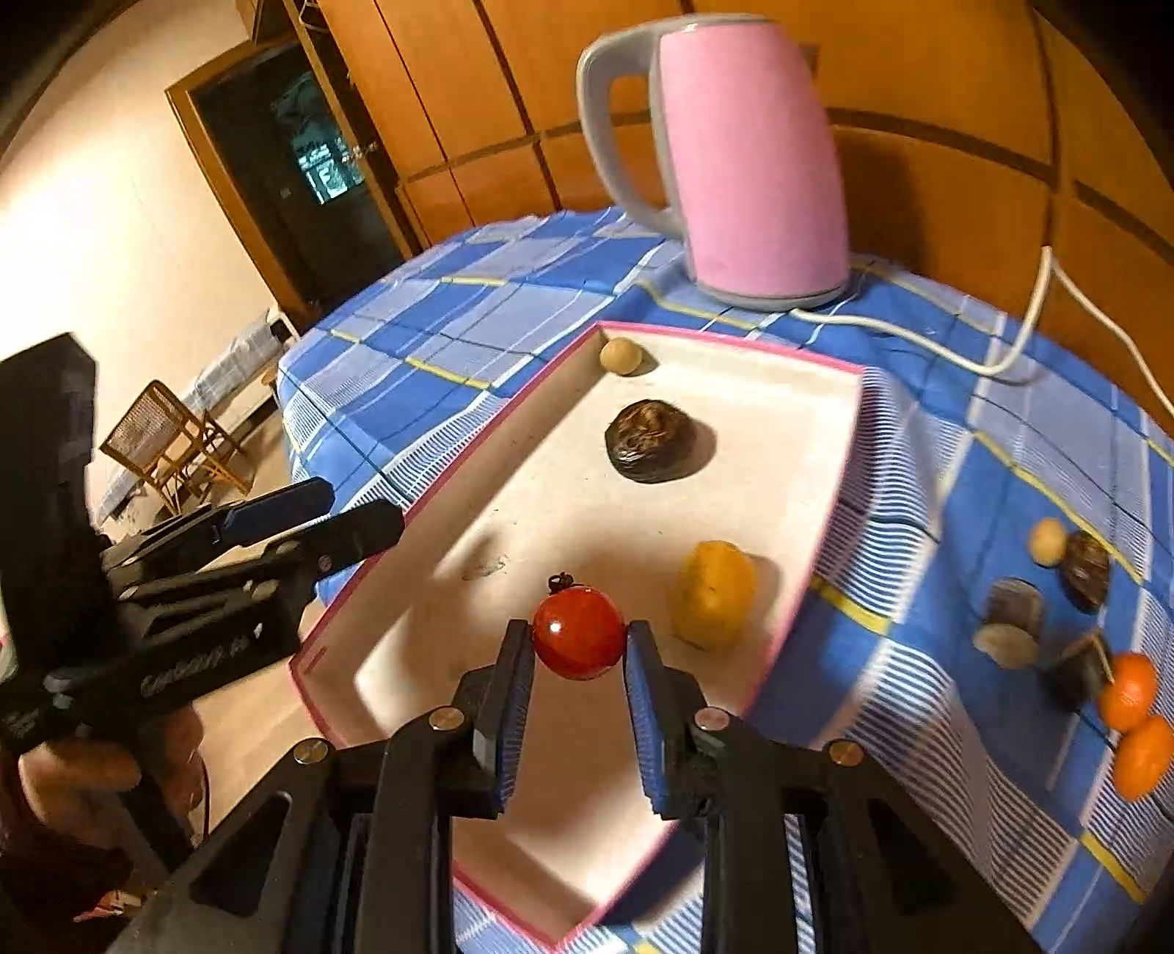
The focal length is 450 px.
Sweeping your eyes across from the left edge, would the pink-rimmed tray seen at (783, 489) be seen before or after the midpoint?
after
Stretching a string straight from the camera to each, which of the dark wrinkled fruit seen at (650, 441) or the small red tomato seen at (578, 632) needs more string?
the dark wrinkled fruit
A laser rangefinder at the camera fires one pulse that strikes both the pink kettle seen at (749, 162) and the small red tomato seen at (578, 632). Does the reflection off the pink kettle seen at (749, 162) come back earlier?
no
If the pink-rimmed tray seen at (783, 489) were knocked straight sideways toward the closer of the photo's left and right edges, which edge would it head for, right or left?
right
